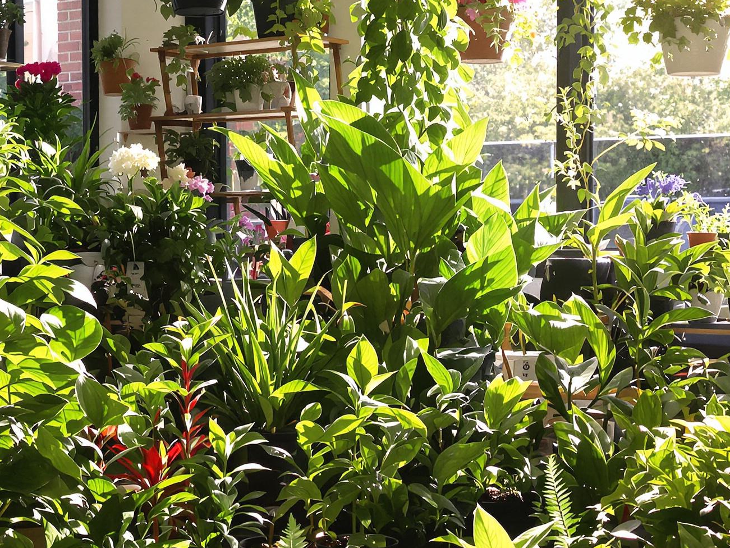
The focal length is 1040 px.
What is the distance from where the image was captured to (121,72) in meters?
5.84

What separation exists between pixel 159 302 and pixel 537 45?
231 cm

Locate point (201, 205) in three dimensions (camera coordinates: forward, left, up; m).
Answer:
(3.60, 0.56, 0.23)

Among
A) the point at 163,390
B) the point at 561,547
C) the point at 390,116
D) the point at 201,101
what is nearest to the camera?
the point at 561,547

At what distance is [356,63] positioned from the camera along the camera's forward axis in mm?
2463

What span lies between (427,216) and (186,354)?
1.84ft

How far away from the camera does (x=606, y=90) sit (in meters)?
4.92

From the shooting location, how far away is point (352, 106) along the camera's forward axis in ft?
6.91

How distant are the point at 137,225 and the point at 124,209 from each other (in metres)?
0.11

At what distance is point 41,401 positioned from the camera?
1.17 metres

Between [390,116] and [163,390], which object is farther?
[390,116]

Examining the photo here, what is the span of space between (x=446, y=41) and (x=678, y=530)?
4.91ft

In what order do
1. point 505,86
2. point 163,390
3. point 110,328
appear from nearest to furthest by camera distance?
point 163,390, point 110,328, point 505,86

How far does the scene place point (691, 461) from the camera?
1.17 m

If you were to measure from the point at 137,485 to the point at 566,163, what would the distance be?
305cm

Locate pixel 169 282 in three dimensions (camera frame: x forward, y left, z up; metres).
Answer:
(3.68, 0.68, -0.03)

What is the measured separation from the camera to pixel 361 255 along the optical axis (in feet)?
6.40

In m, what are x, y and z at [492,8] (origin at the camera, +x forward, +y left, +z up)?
(3.51, -0.43, 0.90)

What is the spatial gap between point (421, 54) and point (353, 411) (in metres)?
1.00

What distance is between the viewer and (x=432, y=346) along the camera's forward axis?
5.87ft

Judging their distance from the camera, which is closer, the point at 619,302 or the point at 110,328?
the point at 619,302

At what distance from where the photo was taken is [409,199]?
182 centimetres

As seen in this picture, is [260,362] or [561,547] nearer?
[561,547]
